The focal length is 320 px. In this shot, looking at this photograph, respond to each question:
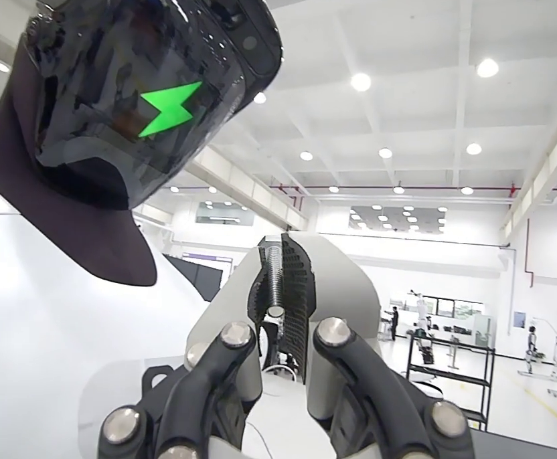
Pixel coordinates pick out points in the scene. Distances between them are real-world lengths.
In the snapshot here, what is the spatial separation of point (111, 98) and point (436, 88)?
5305 mm

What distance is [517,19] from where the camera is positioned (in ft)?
10.893

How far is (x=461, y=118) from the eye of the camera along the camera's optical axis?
16.113 ft

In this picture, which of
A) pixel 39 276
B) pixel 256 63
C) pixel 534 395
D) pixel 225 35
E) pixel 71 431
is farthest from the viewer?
pixel 534 395

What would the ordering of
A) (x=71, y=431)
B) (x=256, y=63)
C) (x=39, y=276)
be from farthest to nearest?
(x=256, y=63)
(x=39, y=276)
(x=71, y=431)

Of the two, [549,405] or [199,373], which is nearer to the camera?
[199,373]

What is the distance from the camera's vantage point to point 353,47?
432.3 centimetres

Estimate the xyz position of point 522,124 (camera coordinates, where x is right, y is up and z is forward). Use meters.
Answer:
(3.740, 1.651, 4.705)

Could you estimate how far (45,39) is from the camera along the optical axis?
0.221 meters

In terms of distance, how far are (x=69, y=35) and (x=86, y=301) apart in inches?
6.70

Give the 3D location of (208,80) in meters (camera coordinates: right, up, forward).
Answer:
(-0.057, 0.117, 0.268)

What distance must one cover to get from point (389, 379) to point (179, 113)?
25.6 cm

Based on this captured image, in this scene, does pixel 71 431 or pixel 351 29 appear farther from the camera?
pixel 351 29

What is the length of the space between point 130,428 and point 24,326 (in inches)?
5.74

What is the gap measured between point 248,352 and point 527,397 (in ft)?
17.973

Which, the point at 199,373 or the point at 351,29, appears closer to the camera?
the point at 199,373

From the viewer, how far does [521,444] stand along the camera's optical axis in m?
0.814

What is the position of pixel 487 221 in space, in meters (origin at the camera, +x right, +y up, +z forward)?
(4.512, 0.182, 6.690)

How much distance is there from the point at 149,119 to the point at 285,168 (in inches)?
293.62

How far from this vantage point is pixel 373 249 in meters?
7.441

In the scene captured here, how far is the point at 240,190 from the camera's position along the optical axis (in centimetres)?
700.7

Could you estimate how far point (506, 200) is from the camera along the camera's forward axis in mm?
6468

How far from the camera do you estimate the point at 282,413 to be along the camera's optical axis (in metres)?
3.057
